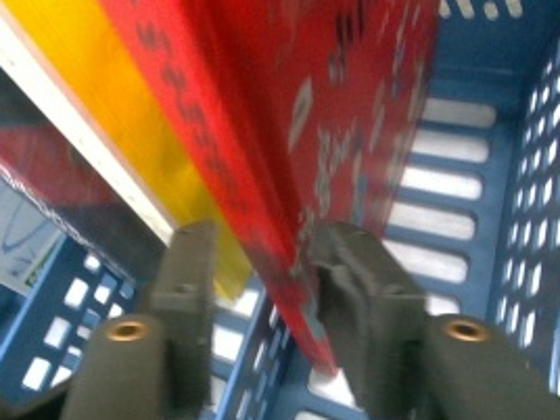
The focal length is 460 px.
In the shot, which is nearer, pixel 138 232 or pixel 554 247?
pixel 554 247

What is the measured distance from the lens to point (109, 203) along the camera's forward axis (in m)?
0.160

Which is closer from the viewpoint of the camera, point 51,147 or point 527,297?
point 51,147

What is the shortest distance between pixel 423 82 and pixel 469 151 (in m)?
0.049

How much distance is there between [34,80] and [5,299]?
192 mm

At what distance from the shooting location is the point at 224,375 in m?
0.219

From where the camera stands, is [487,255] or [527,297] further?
[487,255]

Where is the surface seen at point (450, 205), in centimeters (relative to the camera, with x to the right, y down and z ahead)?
(8.7, -0.2, 24.8)

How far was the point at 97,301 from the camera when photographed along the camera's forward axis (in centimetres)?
19.6

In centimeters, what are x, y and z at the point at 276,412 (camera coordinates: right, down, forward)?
(-0.2, 9.4, 20.8)

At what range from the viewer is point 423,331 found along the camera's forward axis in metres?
0.072

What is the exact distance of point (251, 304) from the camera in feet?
0.775

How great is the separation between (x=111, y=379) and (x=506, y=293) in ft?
0.579

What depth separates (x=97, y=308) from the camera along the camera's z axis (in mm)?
194

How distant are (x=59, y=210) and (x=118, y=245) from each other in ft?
0.123

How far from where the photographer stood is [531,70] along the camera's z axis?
25.6 centimetres

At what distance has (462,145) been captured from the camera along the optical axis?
0.266 metres

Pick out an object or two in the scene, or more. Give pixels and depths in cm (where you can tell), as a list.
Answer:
- red book [339,109]
- yellow-edged book [88,90]: 10.9 cm
